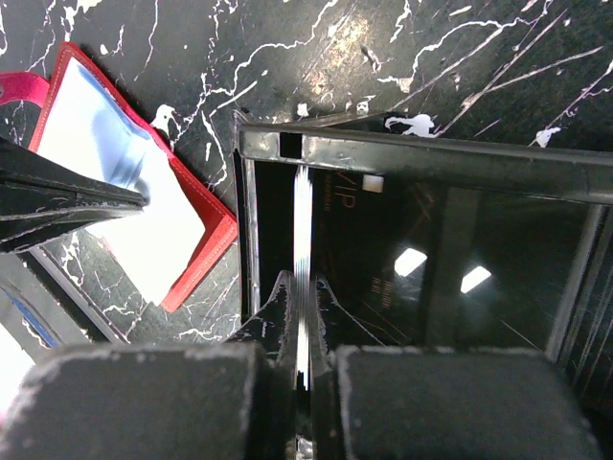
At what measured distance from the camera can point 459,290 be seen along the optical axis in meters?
0.171

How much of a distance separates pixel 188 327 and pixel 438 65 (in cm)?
23.3

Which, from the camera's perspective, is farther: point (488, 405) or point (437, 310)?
point (437, 310)

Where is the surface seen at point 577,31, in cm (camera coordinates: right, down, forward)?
(9.1, -6.9, 12.6)

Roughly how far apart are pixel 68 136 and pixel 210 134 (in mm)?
110

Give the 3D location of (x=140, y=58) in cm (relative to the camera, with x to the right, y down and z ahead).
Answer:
(-9.7, -10.0, 21.2)

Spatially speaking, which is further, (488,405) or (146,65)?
(146,65)

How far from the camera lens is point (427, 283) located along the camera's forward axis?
0.177 m

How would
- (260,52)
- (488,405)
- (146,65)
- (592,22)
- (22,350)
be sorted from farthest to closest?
(22,350) → (146,65) → (260,52) → (592,22) → (488,405)

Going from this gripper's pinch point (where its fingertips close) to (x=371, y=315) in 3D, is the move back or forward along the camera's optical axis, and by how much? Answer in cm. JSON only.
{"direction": "forward", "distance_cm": 4.8}

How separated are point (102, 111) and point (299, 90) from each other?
5.07 inches

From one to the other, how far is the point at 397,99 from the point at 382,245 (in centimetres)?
6.6

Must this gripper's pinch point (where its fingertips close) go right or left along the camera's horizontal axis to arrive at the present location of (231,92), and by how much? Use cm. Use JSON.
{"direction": "left", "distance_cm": 3.9}

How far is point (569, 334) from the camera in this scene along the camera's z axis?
155 mm

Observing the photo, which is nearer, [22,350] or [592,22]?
[592,22]

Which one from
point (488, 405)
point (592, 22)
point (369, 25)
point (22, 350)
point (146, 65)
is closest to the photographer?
point (488, 405)

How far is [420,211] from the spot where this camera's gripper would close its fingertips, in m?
0.061

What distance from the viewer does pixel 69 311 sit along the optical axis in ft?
1.141

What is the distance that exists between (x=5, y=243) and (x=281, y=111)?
17.5 cm

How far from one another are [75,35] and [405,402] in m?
0.284

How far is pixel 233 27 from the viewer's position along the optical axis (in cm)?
18.1

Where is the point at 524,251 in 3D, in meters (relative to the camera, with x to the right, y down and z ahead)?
(0.088, 0.007, 0.153)

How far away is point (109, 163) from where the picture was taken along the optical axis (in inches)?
9.26

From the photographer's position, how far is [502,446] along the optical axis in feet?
0.096

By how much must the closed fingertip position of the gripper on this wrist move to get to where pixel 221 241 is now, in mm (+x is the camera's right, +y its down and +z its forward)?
(-52, -15, 77)

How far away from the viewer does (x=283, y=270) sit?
0.147 meters

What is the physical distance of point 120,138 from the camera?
0.736 ft
